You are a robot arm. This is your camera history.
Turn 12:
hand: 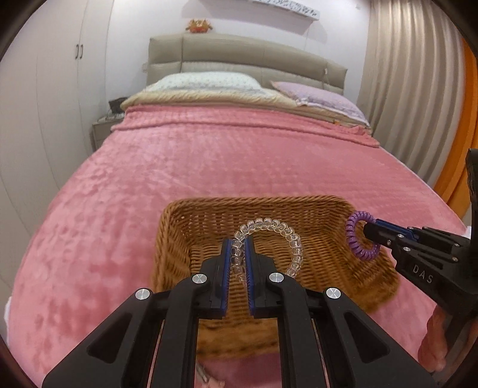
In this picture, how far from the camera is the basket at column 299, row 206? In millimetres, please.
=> Roughly 266 millimeters.
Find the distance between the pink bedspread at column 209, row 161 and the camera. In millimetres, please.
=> Roughly 459 millimeters.
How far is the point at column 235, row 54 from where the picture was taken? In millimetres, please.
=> Roughly 1158 millimeters.
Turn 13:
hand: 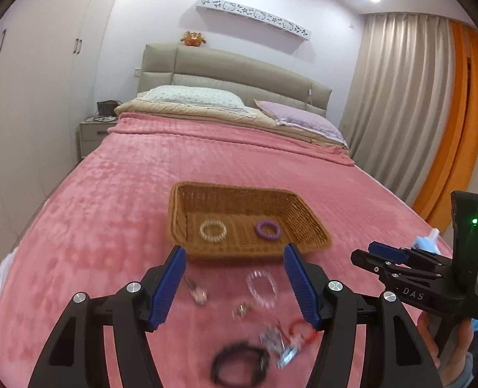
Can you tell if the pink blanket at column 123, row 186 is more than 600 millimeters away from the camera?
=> No.
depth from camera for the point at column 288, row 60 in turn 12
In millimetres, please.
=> Roughly 1242 millimeters.
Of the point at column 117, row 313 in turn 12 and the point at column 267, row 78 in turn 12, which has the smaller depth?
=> The point at column 117, row 313 in turn 12.
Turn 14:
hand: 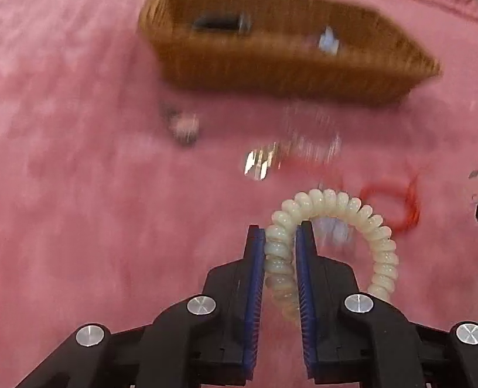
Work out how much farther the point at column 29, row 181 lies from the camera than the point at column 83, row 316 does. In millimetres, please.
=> Roughly 48 millimeters.
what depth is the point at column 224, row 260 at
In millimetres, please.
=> Roughly 190 millimeters.
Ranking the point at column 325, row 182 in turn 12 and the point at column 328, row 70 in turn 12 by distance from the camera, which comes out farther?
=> The point at column 328, row 70 in turn 12.
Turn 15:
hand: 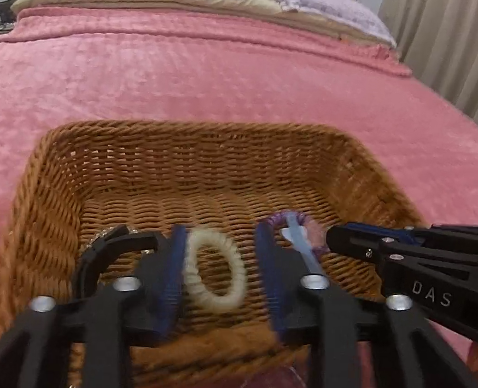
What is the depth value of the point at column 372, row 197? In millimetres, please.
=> Roughly 239 millimeters.
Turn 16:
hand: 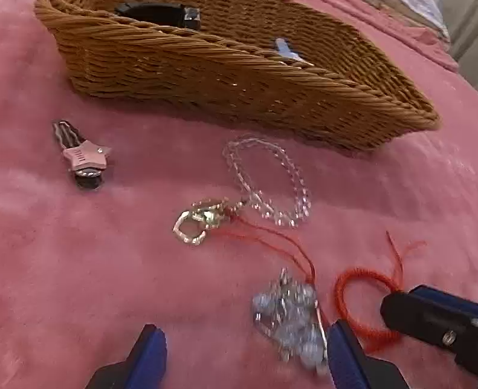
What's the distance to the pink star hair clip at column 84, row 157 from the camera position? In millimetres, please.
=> Roughly 161 millimeters.
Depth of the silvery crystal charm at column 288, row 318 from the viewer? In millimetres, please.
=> Roughly 149 millimeters.
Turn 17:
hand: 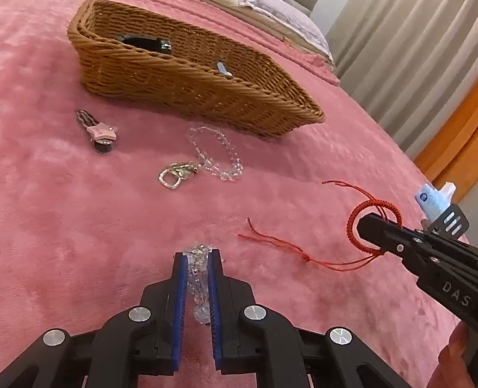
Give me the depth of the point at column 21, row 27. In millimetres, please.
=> Roughly 230 millimeters.
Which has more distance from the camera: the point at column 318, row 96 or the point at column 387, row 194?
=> The point at column 318, row 96.
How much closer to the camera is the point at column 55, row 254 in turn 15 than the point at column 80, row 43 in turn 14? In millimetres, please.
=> 187 millimeters.
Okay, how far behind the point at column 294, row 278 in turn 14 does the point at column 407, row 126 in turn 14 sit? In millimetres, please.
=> Roughly 209 millimeters.
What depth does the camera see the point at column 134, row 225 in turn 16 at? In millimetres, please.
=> Roughly 154 millimeters.
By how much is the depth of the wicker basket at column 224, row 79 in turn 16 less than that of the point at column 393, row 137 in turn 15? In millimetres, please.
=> 261 millimeters.
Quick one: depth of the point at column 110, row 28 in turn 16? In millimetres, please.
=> Roughly 156 millimeters.
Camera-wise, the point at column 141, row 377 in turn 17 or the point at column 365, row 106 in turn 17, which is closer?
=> The point at column 141, row 377 in turn 17.
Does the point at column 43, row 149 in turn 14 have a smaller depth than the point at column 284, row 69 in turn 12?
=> Yes.
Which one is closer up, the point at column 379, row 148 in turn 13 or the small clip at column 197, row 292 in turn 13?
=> The small clip at column 197, row 292 in turn 13.
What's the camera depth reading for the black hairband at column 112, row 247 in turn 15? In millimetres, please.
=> Roughly 146 millimeters.
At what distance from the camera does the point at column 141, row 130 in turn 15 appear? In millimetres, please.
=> Roughly 210 millimeters.
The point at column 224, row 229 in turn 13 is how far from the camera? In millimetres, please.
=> Roughly 362 millimeters.
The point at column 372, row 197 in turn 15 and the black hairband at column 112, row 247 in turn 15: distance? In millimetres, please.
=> Roughly 215 millimeters.
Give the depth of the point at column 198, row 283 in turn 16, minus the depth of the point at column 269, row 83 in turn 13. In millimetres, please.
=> -1460 millimeters.
